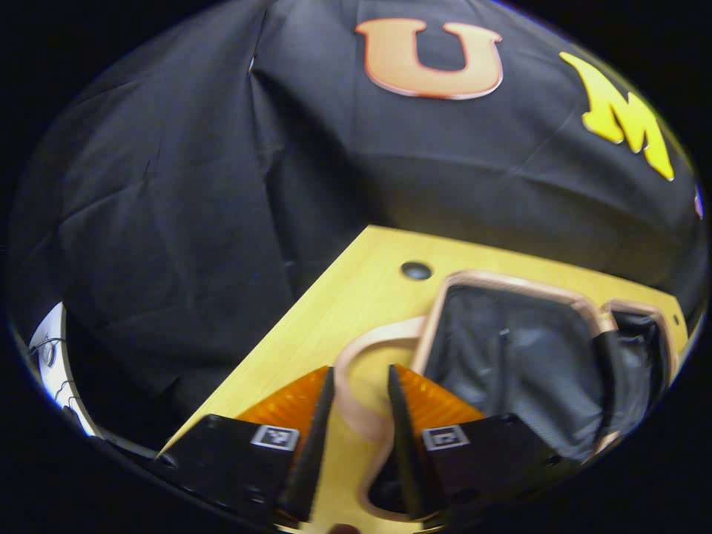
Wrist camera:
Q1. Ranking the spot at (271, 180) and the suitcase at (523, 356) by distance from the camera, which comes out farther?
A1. the spot at (271, 180)

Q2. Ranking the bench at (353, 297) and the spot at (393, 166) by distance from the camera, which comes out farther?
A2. the spot at (393, 166)

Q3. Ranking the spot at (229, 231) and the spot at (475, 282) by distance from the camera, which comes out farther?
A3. the spot at (229, 231)

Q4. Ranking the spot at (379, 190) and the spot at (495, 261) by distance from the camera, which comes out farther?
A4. the spot at (379, 190)

